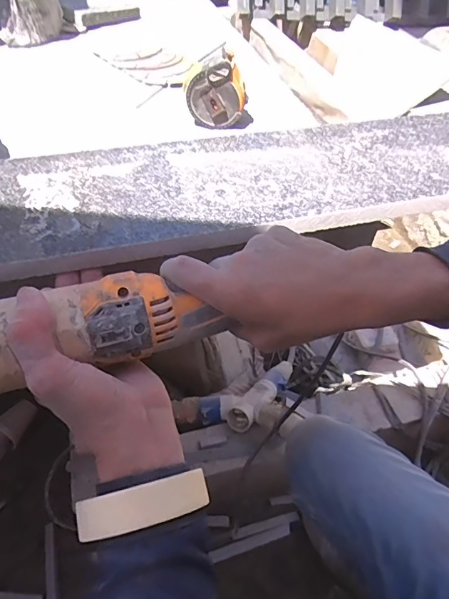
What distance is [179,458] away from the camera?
11.93 inches

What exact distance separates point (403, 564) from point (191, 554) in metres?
0.285

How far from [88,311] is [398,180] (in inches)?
12.40

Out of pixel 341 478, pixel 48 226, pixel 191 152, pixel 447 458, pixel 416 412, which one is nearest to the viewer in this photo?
pixel 48 226

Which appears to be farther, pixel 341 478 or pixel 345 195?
pixel 341 478

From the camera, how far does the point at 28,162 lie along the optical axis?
40.7 cm

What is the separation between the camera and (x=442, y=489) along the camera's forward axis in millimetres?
479

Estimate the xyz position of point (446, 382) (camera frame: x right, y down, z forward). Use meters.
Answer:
(0.479, 0.179, 0.902)

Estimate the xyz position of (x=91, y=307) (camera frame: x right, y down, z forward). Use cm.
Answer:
(-9.2, 0.6, 29.0)

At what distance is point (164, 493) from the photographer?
276 millimetres

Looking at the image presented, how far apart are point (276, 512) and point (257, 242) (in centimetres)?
75.6

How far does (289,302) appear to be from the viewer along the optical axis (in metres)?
0.305

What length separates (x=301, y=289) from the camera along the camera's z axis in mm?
303

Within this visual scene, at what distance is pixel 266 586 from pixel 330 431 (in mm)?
504

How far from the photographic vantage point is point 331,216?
0.371 m

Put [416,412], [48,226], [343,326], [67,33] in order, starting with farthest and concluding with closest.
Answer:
[416,412] → [67,33] → [48,226] → [343,326]

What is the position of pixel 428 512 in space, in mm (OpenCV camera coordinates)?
(220, 229, 450)

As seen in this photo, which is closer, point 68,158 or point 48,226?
point 48,226

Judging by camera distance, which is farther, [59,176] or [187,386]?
[187,386]

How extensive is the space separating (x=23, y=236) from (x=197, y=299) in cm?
15.0

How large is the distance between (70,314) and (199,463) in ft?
1.816

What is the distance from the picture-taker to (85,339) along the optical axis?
28.6 cm

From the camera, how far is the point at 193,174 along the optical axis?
0.404m
